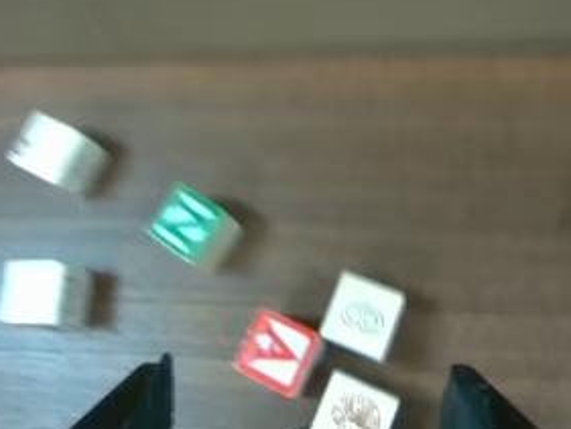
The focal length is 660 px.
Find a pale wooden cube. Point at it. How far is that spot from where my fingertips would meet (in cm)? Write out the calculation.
Where the fingertips would meet: pixel (305, 396), depth ≈ 9.5 cm
Pale wooden cube: pixel (53, 153), depth ≈ 35.7 cm
Forward = object depth - fingertip depth = 35.7 - 9.5 = 26.2 cm
Right of the fingertips ≈ -13.7 cm
Down from the fingertips ≈ -3.5 cm
Straight-line distance = √(forward² + right² + down²) = √(26.2² + (-13.7)² + (-3.5)²) = 29.8 cm
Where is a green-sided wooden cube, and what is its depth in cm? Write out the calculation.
Location: (194, 226)
Opposite edges: (162, 208), (227, 249)
Apparent size = √((227 - 162)² + (249 - 208)²) = 77 px
Actual size ≈ 3.9 cm
Distance = focal length × actual size / apparent size = 660 × 3.9 / 77 = 33.4 cm
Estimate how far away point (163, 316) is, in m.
0.345
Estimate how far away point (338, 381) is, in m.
0.291
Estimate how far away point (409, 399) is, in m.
0.311
